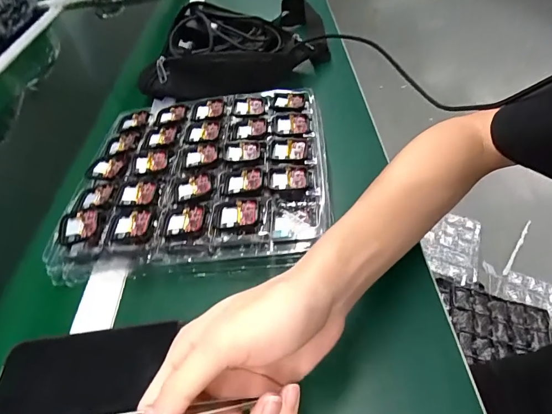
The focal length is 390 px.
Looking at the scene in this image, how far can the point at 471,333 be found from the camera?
900mm

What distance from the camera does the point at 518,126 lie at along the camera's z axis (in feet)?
1.12

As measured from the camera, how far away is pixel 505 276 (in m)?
1.09

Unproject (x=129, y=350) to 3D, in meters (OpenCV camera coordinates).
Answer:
(-0.124, 0.122, 0.327)

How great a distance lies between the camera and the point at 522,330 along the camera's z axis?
3.048 feet

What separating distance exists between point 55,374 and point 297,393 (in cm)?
20.6

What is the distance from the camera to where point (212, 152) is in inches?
17.96

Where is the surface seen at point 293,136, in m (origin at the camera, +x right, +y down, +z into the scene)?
(0.020, -0.082, 0.450)

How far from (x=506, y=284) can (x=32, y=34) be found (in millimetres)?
1403

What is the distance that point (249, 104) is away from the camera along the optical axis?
51.9cm

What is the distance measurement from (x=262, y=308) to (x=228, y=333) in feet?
0.08

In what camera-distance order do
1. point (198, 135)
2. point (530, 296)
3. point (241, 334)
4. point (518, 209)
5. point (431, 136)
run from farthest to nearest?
1. point (518, 209)
2. point (530, 296)
3. point (198, 135)
4. point (431, 136)
5. point (241, 334)

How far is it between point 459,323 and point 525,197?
520 mm

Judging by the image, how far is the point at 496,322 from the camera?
934 mm

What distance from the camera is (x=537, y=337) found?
0.92 metres

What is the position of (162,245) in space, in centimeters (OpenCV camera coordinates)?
(-11.2, 3.8, 38.0)

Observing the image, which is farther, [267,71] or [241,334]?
[267,71]

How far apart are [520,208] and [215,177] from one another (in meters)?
1.11

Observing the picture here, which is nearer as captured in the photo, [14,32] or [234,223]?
[234,223]

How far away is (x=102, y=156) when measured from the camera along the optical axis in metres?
0.49

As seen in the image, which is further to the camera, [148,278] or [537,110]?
[148,278]

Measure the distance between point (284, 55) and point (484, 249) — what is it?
936 millimetres

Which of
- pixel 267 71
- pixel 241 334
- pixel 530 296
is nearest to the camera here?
pixel 241 334
